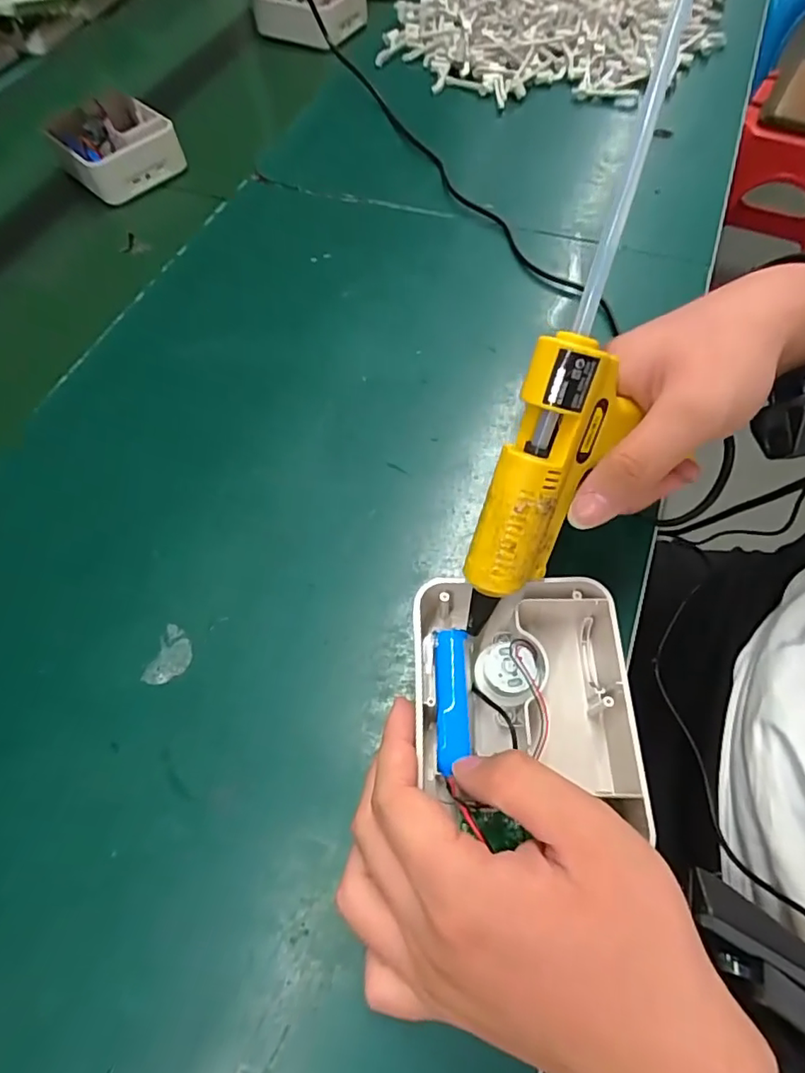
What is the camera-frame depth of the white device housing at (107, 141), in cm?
56.4
